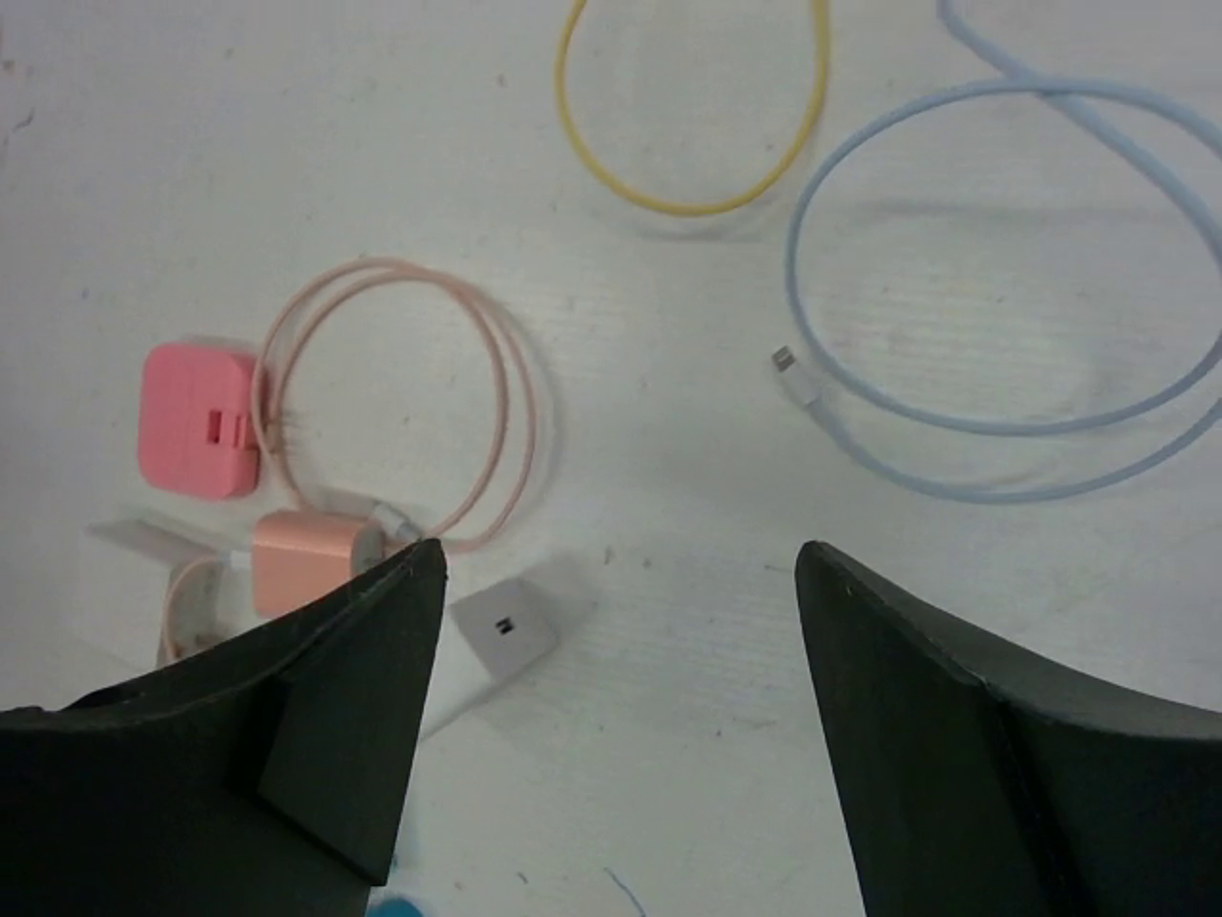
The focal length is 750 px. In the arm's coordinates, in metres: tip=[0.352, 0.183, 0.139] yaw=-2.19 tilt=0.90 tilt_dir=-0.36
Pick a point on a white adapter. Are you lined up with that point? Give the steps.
White adapter: at (499, 631)
Spot straight below the gripper: (732, 515)
Gap right in the image ≈ -0.077 m
Gap up in the image ≈ -0.040 m
Image right, in the arm's axes = (cos(yaw), sin(yaw)) = (cos(-2.19), sin(-2.19)) = (-0.580, -0.814)
Image up, in the arm's axes = (-sin(yaw), cos(yaw)) = (0.814, -0.580)
Move = gap right × image right + gap up × image up = -0.077 × (-0.580, -0.814) + (-0.040) × (0.814, -0.580) = (0.012, 0.086) m
Target = tip + move = (0.352, 0.183) + (0.012, 0.086) = (0.364, 0.269) m
Length of the move = √(0.012² + 0.086²) = 0.087 m
Lined up (within 0.02 m)? 0.087 ≥ 0.02, so no
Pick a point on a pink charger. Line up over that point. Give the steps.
Pink charger: at (197, 449)
Spot straight below the gripper: (732, 515)
Gap right in the image ≈ -0.227 m
Gap up in the image ≈ 0.025 m
Image right, in the arm's axes = (cos(yaw), sin(yaw)) = (cos(-2.19), sin(-2.19)) = (-0.580, -0.814)
Image up, in the arm's axes = (-sin(yaw), cos(yaw)) = (0.814, -0.580)
Move = gap right × image right + gap up × image up = -0.227 × (-0.580, -0.814) + 0.025 × (0.814, -0.580) = (0.152, 0.170) m
Target = tip + move = (0.352, 0.183) + (0.152, 0.170) = (0.504, 0.353) m
Length of the move = √(0.152² + 0.170²) = 0.228 m
Lined up to begin with (within 0.02 m)? 0.228 ≥ 0.02, so no
